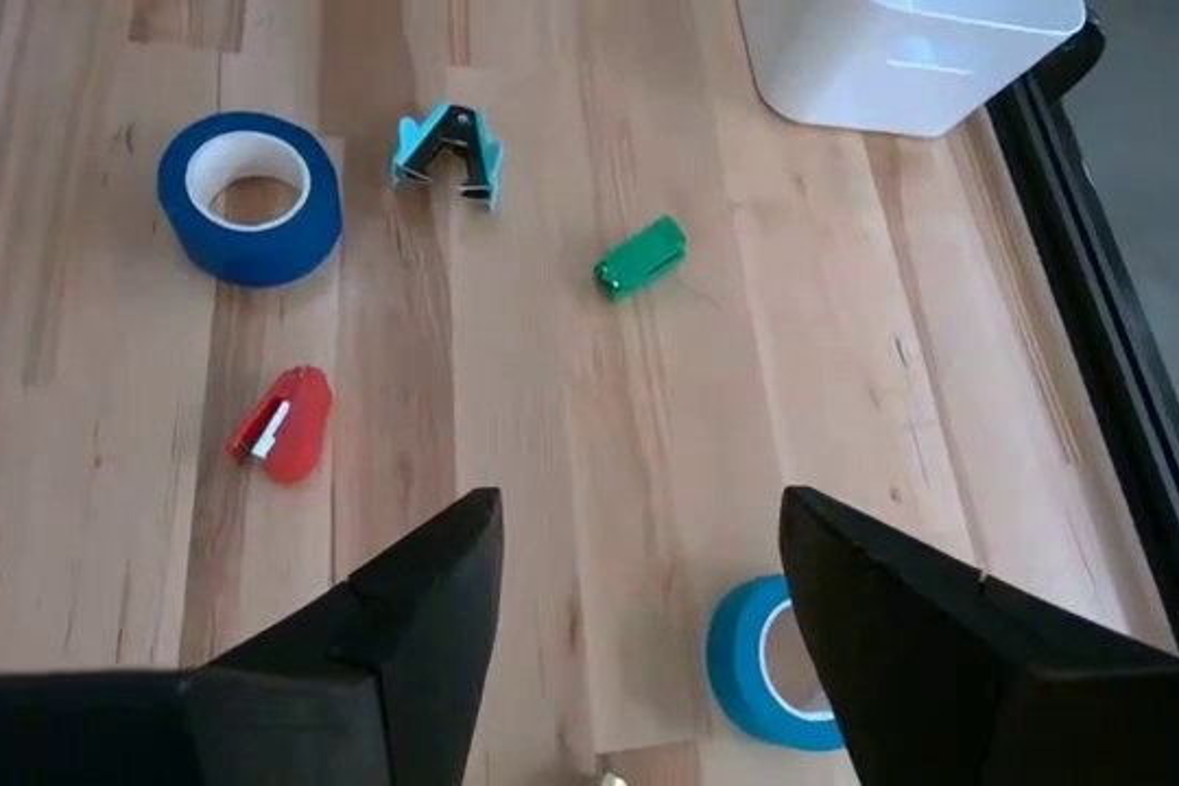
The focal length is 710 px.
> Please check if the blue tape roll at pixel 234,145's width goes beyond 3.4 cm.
Yes.
